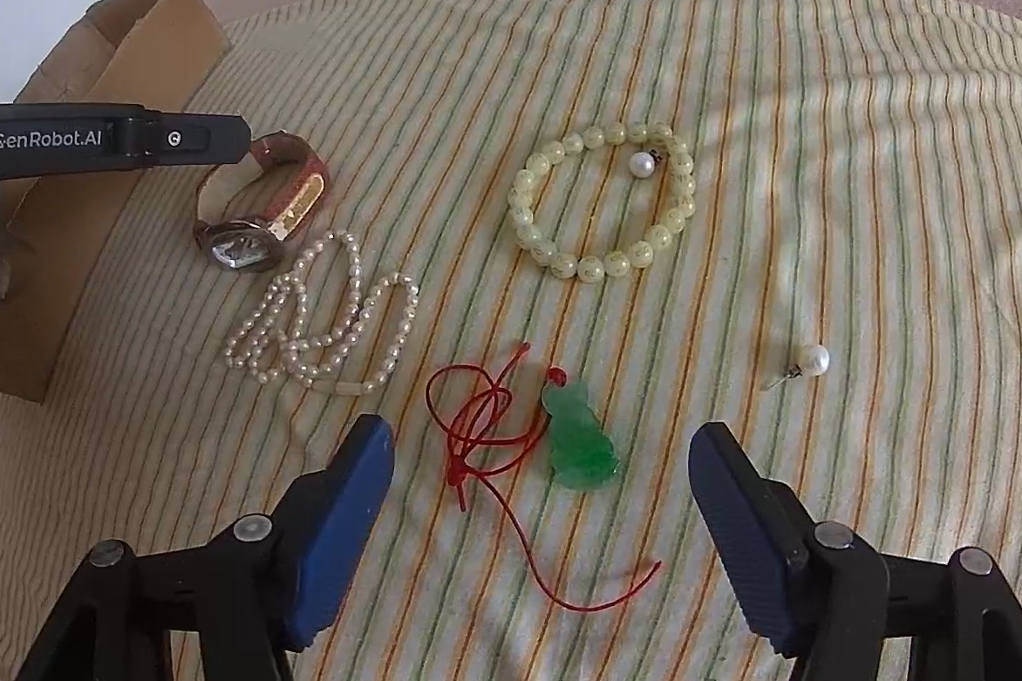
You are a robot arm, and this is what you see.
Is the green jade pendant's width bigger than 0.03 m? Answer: nope
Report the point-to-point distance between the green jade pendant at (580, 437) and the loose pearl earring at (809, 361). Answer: 0.065 m
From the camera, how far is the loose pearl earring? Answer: 0.129 m
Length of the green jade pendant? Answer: 0.029 m
